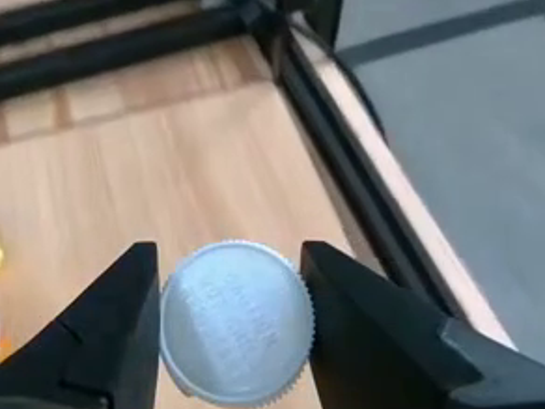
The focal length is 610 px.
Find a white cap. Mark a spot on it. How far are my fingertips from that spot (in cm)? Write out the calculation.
Where the fingertips would meet: pixel (245, 272), depth ≈ 10.9 cm
White cap: pixel (232, 324), depth ≈ 9.9 cm
Ahead = object depth - fingertip depth = 9.9 - 10.9 = -1.0 cm
Right of the fingertips ≈ -0.3 cm
Down from the fingertips ≈ 0.7 cm
Straight-line distance = √(ahead² + right² + down²) = √((-1.0)² + (-0.3)² + 0.7²) = 1.3 cm
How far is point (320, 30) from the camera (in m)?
0.428
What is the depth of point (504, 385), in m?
0.061
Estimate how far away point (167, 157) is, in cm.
32.8
